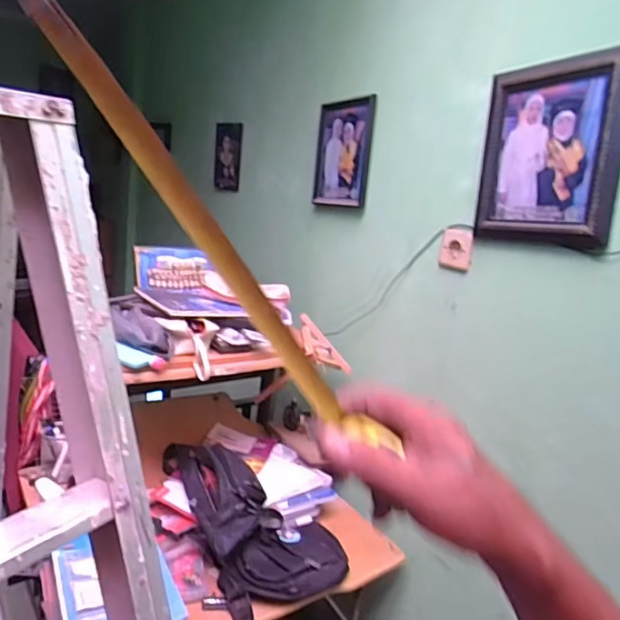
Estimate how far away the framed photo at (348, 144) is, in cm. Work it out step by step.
Opposite edges: (349, 99), (338, 207)
Physical size ≈ 29.6 cm
Size in pixels = √((349 - 338)² + (207 - 99)²) = 109 px
Focal length ≈ 520 px
Distance = focal length × physical size / size in pixels = 520 × 29.6 / 109 = 141.2 cm
